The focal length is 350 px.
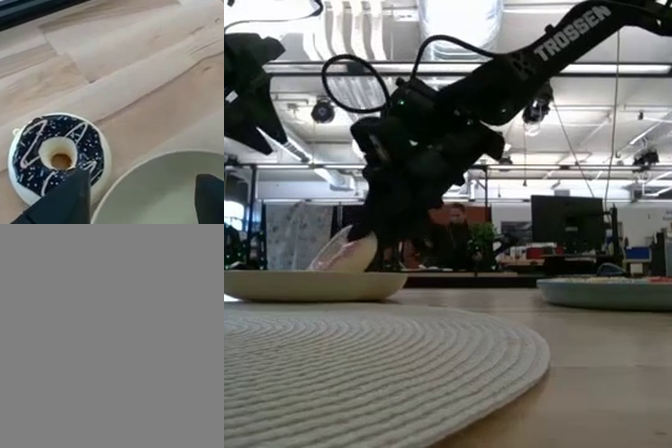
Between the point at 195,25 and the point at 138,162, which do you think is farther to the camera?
the point at 195,25

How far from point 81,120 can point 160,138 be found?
81 mm

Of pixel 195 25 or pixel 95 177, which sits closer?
pixel 95 177

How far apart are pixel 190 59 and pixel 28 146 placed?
205 millimetres

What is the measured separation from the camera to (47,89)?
335mm

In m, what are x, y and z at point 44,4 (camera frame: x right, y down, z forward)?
(-0.071, -0.111, 0.371)

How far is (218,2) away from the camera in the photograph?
0.44 metres

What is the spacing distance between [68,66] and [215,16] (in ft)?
0.64

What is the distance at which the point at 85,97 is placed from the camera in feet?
1.11

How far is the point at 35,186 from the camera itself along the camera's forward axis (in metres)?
0.26

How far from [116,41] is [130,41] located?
0.01 metres

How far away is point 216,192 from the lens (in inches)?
3.49

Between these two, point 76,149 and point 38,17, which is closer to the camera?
point 76,149

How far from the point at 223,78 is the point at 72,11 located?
7.06 inches

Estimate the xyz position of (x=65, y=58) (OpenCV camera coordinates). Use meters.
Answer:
(-0.046, -0.054, 0.357)

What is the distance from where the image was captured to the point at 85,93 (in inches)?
13.39

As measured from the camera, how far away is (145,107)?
343mm

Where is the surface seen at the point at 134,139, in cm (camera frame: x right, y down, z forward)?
(2.1, 2.6, 32.3)

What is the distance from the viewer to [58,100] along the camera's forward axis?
1.086 feet

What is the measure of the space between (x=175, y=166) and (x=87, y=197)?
0.726 feet

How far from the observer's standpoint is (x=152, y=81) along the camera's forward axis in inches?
14.18
